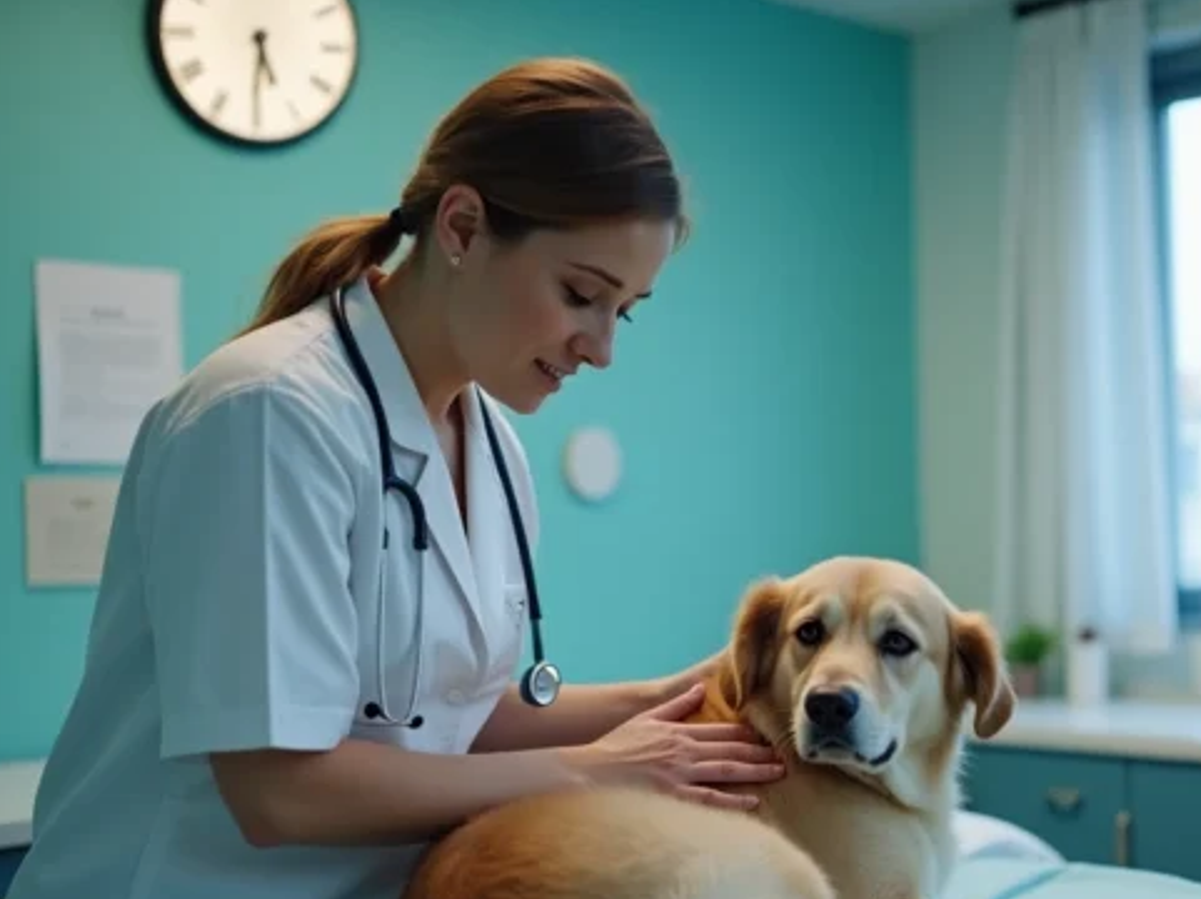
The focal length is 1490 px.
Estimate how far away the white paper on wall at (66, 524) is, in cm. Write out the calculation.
Edge pixels: (71, 474), (71, 588)
True size ≈ 20.7 cm
Size in the image = 588 - 474 = 114 px
Distance from the camera = focal length × true size / size in the image = 1490 × 20.7 / 114 = 270.6 cm
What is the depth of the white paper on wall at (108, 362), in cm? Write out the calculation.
Edge pixels: (108, 264), (108, 465)
True size ≈ 37.0 cm
Size in the image = 465 - 264 = 201 px
Distance from the camera = focal length × true size / size in the image = 1490 × 37.0 / 201 = 274.3 cm
